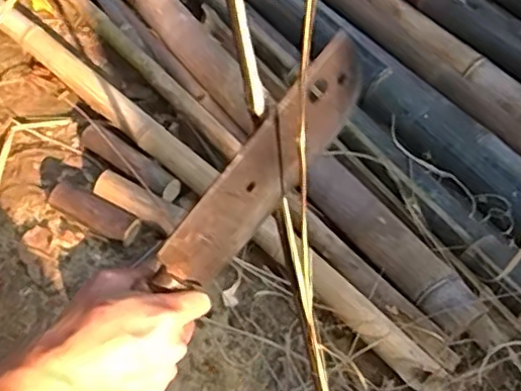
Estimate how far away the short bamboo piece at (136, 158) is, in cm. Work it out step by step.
Edges: (82, 129), (179, 193)
Physical size ≈ 25.0 cm
Size in pixels = √((179 - 82)² + (193 - 129)²) = 116 px
Focal length ≈ 660 px
Distance = focal length · physical size / size in pixels = 660 · 25.0 / 116 = 142.2 cm
